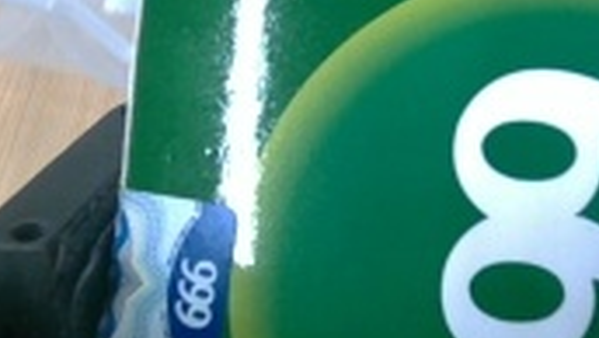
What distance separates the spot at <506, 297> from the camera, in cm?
6.8 centimetres

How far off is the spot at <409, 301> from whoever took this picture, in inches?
2.8 inches

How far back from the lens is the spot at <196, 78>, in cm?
7.2 centimetres

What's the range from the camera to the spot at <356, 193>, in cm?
7.0 centimetres

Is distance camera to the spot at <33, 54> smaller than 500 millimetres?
yes

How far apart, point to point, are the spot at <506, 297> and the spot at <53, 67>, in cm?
29.1 centimetres

